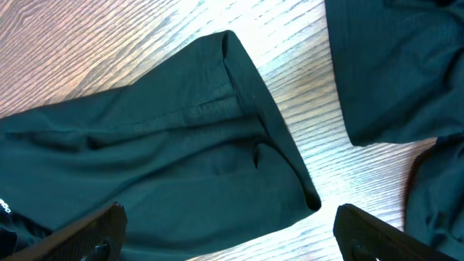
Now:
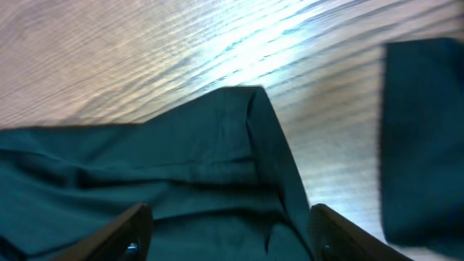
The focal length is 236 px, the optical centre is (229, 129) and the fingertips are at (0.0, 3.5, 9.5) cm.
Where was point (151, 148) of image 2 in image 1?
[148, 103]
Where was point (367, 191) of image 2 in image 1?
[330, 103]
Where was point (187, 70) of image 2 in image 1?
[169, 29]
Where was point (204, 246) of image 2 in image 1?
[205, 178]
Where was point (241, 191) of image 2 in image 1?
[229, 124]
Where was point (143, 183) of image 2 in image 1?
[146, 136]
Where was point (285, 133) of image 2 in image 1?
[256, 66]
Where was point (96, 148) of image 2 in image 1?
[101, 113]
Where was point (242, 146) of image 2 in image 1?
[223, 84]
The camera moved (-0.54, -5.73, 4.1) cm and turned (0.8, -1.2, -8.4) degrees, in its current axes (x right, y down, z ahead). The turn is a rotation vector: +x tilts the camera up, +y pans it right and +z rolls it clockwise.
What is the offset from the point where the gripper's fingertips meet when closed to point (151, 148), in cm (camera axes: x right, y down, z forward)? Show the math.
In image 1: (148, 103)
Lens distortion: small
Without the rotation = (148, 103) rotated by (-0.8, 1.2, 8.4) degrees = (158, 95)
Disparity in y = 95 - 148 = -53 px
Pixels from centre = 95 - 129 = -34 px
Depth = (focal length * move down - pixels from centre * move ahead) / disparity = (236 * (-5.73) - (-34) * 4.1) / (-53) = (-1352.28 - (-139.4)) / (-53) = -1212.88 / (-53) = 22.9 cm
Right of the camera = (x - centre x) * depth / focal length = (151 - 229) * 22.9 / 236 = -7.6 cm
Down from the camera = (y - centre y) * depth / focal length = (148 - 129) * 22.9 / 236 = 1.8 cm
From the fingertips = (right, down, depth) - fingertips = (-7.6, 1.8, 22.9) - (0.0, 3.5, 9.5) = (-7.6, -1.7, 13.4) cm
Between the fingers? no
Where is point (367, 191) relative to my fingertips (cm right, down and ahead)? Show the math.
In image 1: (330, 103)
Lens distortion: small
Without the rotation = (330, 103) rotated by (-0.8, 1.2, 8.4) degrees = (338, 122)
Disparity in y = 122 - 191 = -69 px
Pixels from centre = 122 - 129 = -7 px
Depth = (focal length * move down - pixels from centre * move ahead) / disparity = (236 * (-5.73) - (-7) * 4.1) / (-69) = (-1352.28 - (-28.7)) / (-69) = -1323.58 / (-69) = 19.2 cm
Right of the camera = (x - centre x) * depth / focal length = (367 - 229) * 19.2 / 236 = 11.2 cm
Down from the camera = (y - centre y) * depth / focal length = (191 - 129) * 19.2 / 236 = 5.0 cm
From the fingertips = (right, down, depth) - fingertips = (11.2, 5.0, 19.2) - (0.0, 3.5, 9.5) = (11.2, 1.5, 9.7) cm
Between the fingers? no
